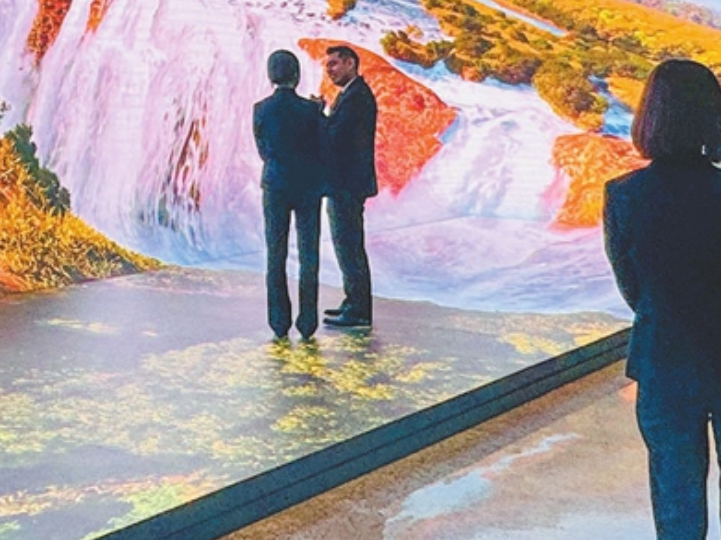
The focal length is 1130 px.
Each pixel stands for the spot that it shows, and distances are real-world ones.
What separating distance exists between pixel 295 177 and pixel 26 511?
2.55 meters

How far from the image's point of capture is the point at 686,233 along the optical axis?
2240mm

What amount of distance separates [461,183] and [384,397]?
5.87m

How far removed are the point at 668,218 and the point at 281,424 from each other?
7.19 feet

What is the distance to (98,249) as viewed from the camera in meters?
7.48

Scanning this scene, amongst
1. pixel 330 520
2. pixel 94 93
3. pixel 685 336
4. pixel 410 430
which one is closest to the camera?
pixel 685 336

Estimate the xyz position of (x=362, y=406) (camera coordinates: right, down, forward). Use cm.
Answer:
(-2, 50, 444)

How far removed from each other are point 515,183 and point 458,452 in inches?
241

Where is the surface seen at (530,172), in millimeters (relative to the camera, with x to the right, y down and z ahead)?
(1412, -881, 10308)

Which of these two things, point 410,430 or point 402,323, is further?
point 402,323

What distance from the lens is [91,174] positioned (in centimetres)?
755

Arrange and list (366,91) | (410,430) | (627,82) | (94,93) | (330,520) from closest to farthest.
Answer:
1. (330,520)
2. (410,430)
3. (366,91)
4. (94,93)
5. (627,82)

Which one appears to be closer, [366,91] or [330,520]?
[330,520]

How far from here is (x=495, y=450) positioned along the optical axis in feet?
14.5

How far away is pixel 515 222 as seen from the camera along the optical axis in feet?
31.8

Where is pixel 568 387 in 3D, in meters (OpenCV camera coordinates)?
(0.87, 0.50, 5.42)

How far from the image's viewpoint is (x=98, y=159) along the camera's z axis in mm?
7620

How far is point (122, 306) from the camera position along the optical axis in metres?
6.42

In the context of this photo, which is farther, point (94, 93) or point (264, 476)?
point (94, 93)

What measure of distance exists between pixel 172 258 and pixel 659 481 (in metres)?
5.90

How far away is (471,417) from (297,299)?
1820 millimetres

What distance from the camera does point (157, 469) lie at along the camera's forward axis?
365 cm

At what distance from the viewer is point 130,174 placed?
787 centimetres
